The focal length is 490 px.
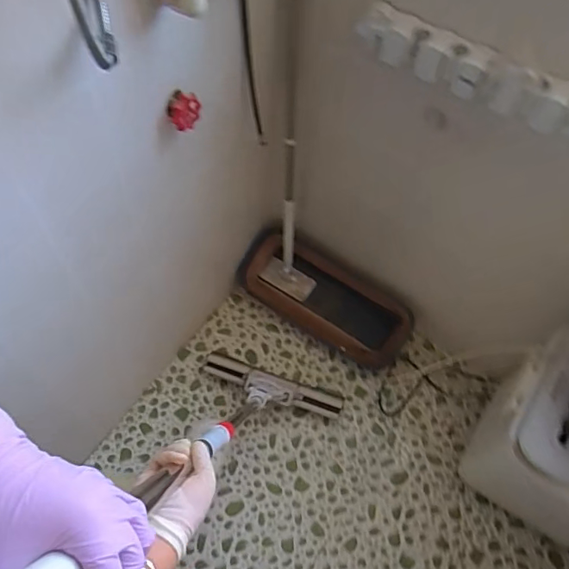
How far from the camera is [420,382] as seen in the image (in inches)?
52.78

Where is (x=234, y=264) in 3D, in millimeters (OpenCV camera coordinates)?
(-144, -55, 1387)

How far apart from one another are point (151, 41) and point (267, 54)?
0.936ft

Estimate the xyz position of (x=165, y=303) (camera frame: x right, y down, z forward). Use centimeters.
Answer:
(-28.5, 4.6, 115.7)

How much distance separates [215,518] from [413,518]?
484mm

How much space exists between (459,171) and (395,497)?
77.7cm

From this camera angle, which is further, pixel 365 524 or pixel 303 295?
pixel 303 295

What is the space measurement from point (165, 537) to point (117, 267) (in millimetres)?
617

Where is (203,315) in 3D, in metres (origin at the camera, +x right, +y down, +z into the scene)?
(-0.232, 0.089, 1.382)

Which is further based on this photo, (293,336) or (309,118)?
(293,336)

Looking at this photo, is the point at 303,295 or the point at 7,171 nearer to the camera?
the point at 7,171

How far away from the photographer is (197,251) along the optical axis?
3.783 feet

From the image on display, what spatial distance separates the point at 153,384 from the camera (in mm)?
1301

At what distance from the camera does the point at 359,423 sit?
1.278m

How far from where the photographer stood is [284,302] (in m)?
1.449

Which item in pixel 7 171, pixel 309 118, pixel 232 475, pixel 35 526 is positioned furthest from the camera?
pixel 232 475

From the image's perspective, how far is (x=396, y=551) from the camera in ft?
3.690

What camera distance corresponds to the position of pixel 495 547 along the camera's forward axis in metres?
1.141

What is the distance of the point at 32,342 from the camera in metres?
0.822

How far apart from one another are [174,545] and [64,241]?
52.3 cm

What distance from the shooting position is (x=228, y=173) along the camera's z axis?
41.98 inches

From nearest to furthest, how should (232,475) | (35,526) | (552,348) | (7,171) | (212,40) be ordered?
(35,526)
(7,171)
(212,40)
(552,348)
(232,475)

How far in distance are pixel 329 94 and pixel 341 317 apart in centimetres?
63.9
